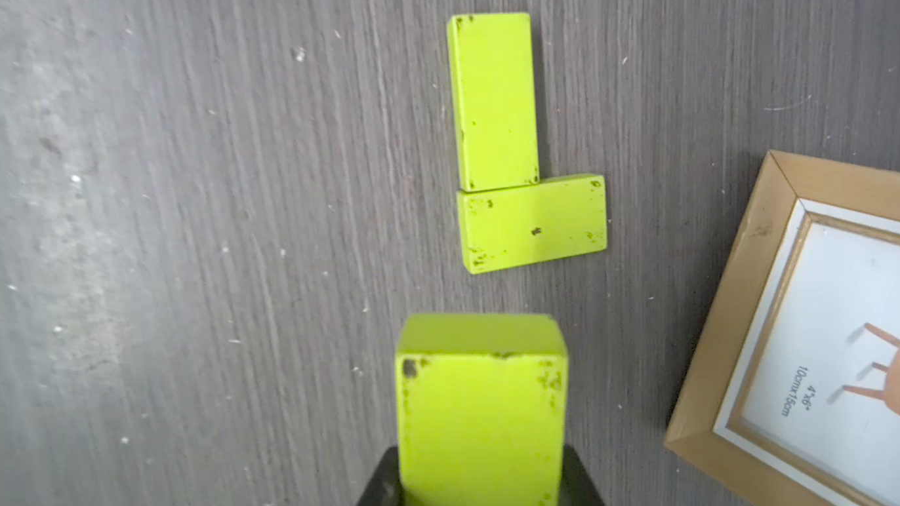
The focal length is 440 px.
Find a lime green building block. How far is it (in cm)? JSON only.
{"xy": [479, 367], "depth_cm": 7.3}
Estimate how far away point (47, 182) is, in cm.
14.5
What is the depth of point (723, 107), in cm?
20.3
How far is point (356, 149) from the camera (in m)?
0.167
